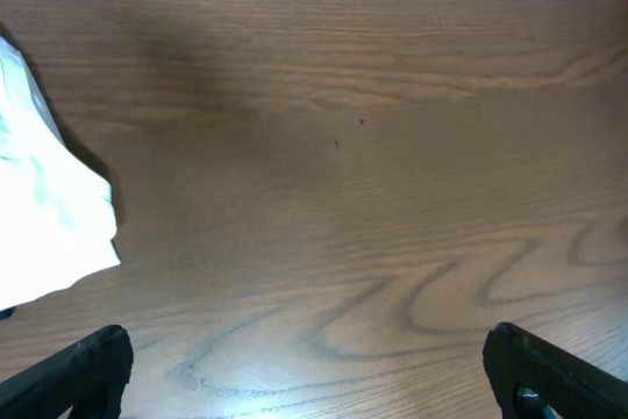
**Question:** What direction, left or right, puts the gripper in line with the white garment near [26, 220]?
**Answer:** left

**Question:** Would the hand remain short of the white garment near [26, 220] following a 0.3 m forward move along its axis? Answer yes or no.
**Answer:** no

